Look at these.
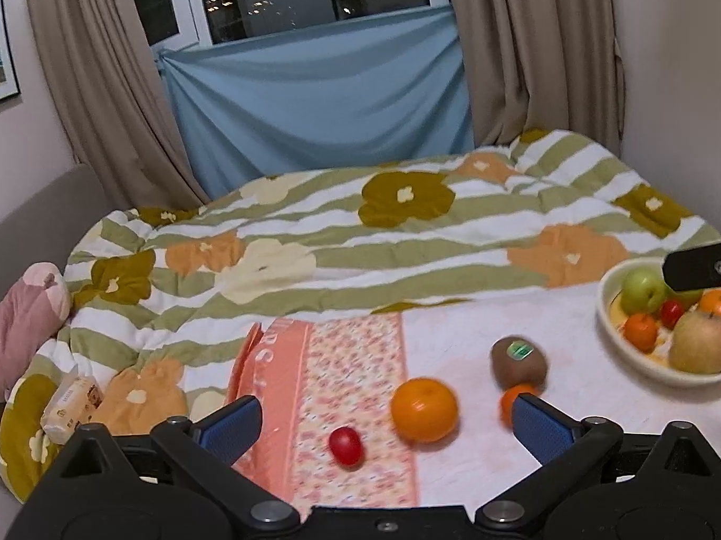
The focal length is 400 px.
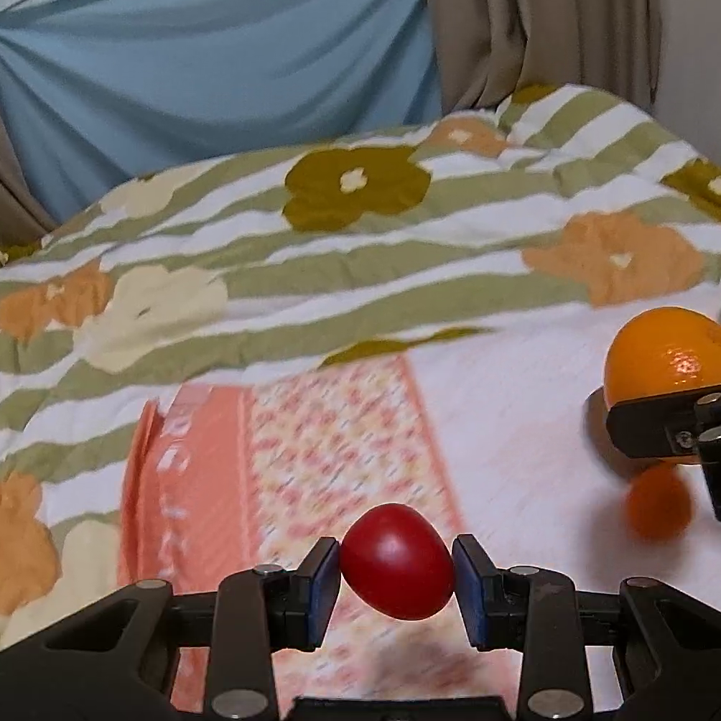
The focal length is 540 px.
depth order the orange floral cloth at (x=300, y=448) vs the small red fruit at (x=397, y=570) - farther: orange floral cloth
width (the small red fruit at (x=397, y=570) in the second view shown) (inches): 1.4
